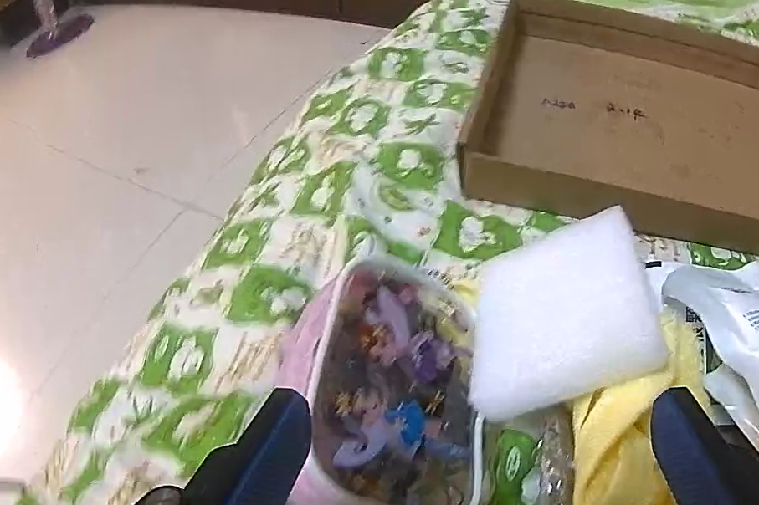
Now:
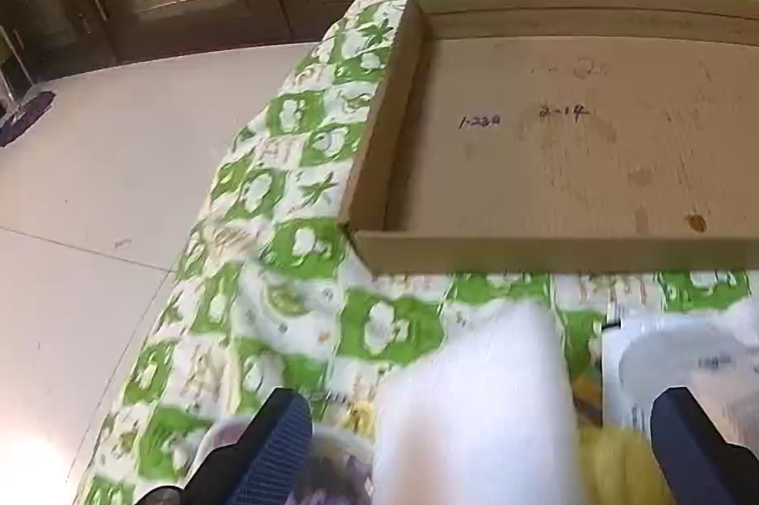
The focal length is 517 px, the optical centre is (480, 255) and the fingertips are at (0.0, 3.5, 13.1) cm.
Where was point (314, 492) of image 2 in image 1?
[425, 331]
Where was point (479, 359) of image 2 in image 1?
[578, 237]
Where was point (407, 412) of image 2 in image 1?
[519, 274]
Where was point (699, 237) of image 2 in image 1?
[724, 211]
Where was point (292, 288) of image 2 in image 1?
[399, 190]
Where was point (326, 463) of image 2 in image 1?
[435, 312]
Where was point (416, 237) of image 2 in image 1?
[515, 164]
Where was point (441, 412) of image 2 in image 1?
[549, 273]
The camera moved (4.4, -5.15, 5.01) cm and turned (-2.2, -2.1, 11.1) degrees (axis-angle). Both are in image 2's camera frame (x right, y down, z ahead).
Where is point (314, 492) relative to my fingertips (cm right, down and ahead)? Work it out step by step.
In image 1: (425, 331)
Lens distortion: too large to triangulate
Depth: about 14.6 cm
Right of the camera: about -5.3 cm
Down from the camera: about 7.6 cm
Offset = (right, down, depth) - fingertips = (-5.3, 7.6, 14.6) - (0.0, 3.5, 13.1) = (-5.3, 4.1, 1.5) cm
Is that point where the fingertips would close? no
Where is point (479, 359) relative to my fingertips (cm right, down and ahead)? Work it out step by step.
In image 1: (578, 237)
Lens distortion: small
With the camera's turn undone = (578, 237) rotated by (2.2, 2.1, -11.1) degrees = (591, 196)
Disparity in y = 196 - 359 = -163 px
Pixels from centre = 196 - 255 = -59 px
Depth = (focal length * move down - pixels from centre * move ahead) / disparity = (517 * (-5.15) - (-59) * 5.01) / (-163) = (-2662.55 - (-295.59)) / (-163) = -2366.96 / (-163) = 14.5 cm
Right of the camera = (x - centre x) * depth / focal length = (479 - 480) * 14.5 / 517 = 0.0 cm
Down from the camera = (y - centre y) * depth / focal length = (359 - 255) * 14.5 / 517 = 2.9 cm
Offset = (right, down, depth) - fingertips = (0.0, 2.9, 14.5) - (0.0, 3.5, 13.1) = (0.0, -0.6, 1.4) cm
Is that point where the fingertips would close? no
